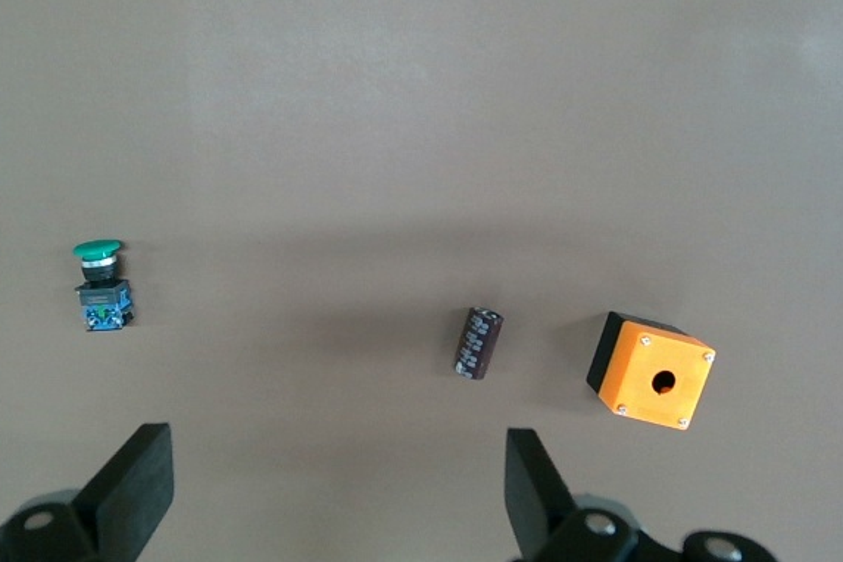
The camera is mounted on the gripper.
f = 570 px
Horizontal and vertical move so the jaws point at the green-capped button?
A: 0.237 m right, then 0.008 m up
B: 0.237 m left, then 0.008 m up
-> B
